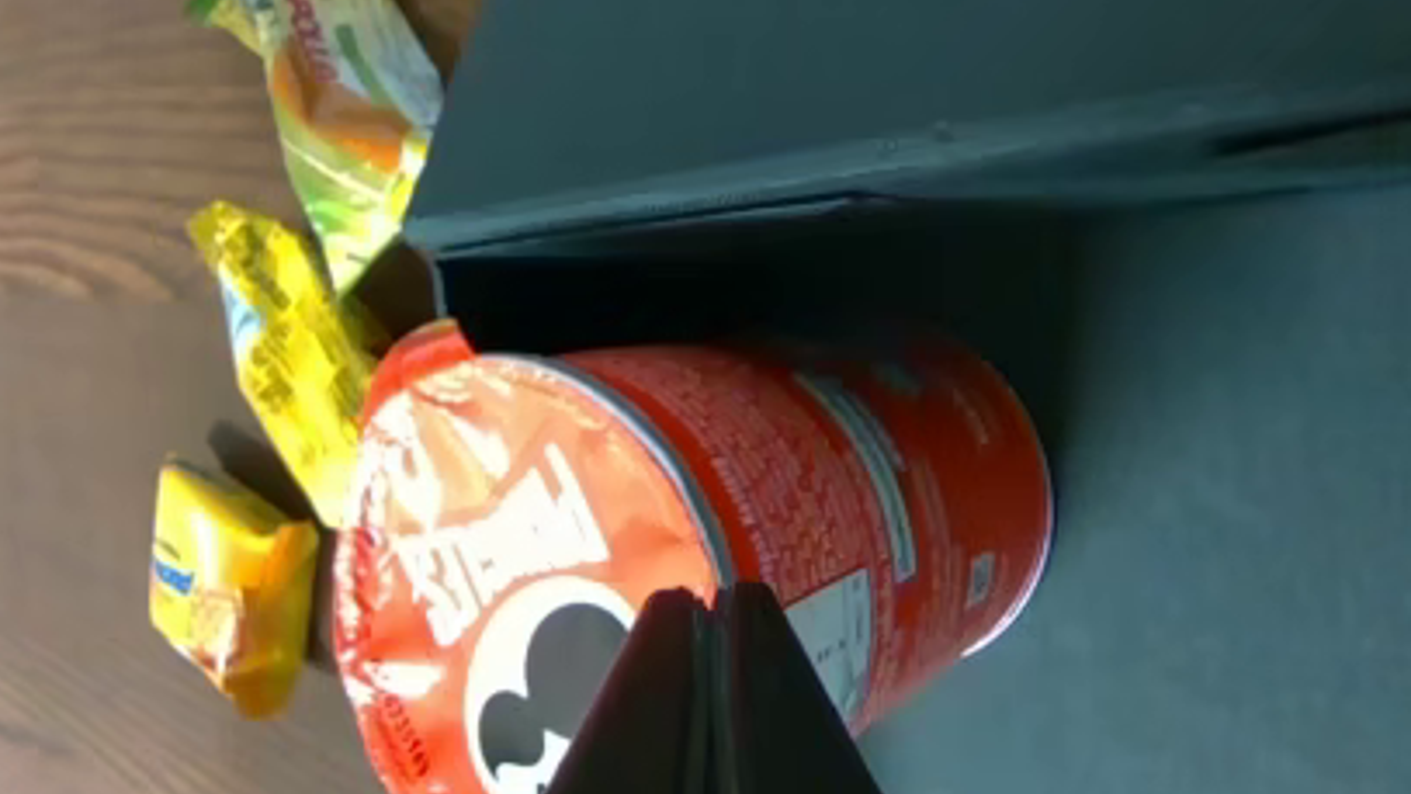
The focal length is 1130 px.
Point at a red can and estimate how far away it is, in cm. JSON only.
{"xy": [601, 476], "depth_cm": 13.2}
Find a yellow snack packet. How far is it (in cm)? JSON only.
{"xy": [230, 559], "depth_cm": 32.0}
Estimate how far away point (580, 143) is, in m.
0.165
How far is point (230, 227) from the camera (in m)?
0.303
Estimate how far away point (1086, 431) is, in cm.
19.6
